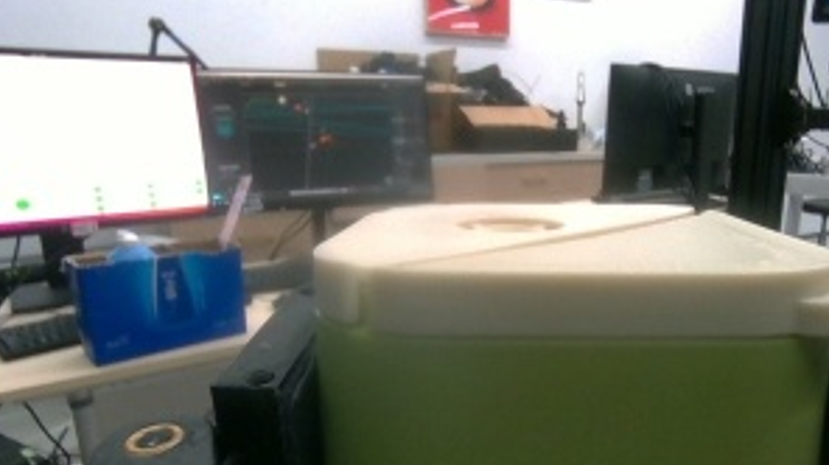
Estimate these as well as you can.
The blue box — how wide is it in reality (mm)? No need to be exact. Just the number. 170
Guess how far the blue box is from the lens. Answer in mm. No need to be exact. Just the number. 1004
